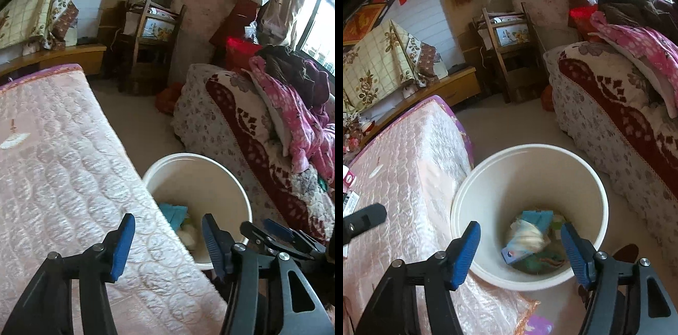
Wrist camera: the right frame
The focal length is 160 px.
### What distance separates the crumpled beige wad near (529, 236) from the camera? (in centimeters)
35.5 cm

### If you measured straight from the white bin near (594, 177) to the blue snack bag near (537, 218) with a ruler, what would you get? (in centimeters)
21.4 cm

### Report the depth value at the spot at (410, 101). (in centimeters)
111.9 cm

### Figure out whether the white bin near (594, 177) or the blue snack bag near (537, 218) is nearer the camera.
The white bin

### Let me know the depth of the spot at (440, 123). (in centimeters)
44.4 cm

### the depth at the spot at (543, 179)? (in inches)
14.5 in

